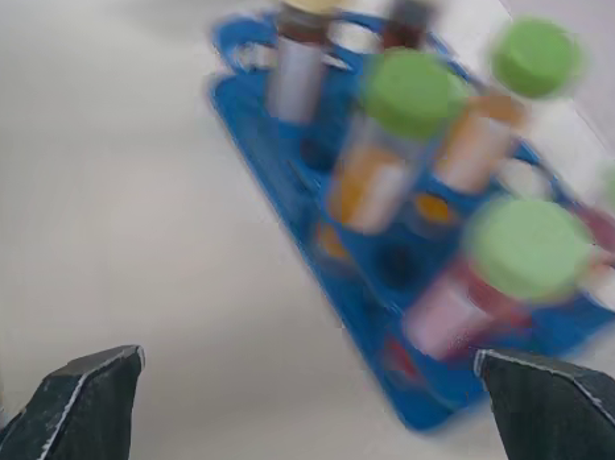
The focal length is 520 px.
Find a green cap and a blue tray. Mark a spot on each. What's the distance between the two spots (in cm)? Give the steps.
Green cap: at (537, 57), depth ~ 20.1 cm
Blue tray: at (261, 141), depth ~ 29.4 cm
Difference across the image ~ 10.9 cm
Depth difference = 29.4 - 20.1 = 9.3 cm
Total distance = sqrt(difference across the image**2 + depth difference**2) = sqrt(10.9**2 + 9.3**2) = 14.3 cm
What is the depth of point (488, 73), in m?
0.213
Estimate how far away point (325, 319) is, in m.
0.274
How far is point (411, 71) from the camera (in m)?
0.186
